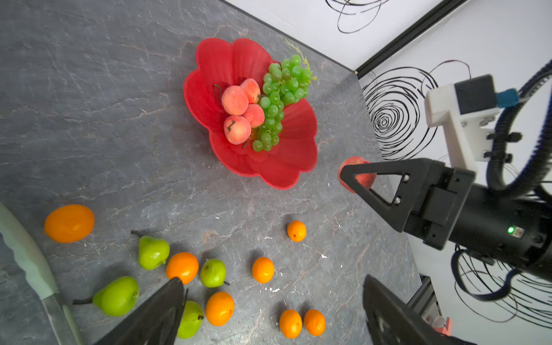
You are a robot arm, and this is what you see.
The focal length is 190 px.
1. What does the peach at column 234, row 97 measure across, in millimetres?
Approximately 39mm.
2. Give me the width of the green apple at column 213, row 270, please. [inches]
The green apple at column 213, row 270: about 1.2in.
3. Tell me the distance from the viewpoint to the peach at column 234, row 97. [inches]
Depth: 11.4in.
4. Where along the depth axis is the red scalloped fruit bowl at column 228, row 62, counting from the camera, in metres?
It's 0.329m away.
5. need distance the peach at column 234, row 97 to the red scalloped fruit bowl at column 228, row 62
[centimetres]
About 8.3cm, straight-line.
